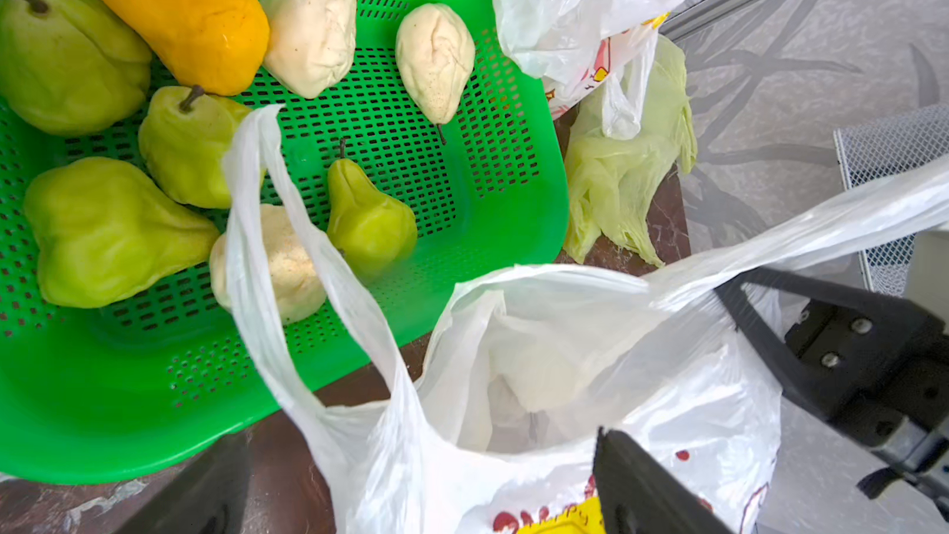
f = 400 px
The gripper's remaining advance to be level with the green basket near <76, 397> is 6 centimeters.
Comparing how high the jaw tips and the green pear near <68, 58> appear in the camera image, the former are lower.
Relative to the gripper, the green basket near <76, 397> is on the left.
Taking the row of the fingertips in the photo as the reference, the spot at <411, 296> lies above it.
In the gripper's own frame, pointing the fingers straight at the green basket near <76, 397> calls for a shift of 15 centimeters to the left and 5 centimeters down.
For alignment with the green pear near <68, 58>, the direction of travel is left.
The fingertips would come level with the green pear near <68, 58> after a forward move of 13 centimeters.
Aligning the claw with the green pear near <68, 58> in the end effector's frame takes 16 centimeters to the left and 7 centimeters up.
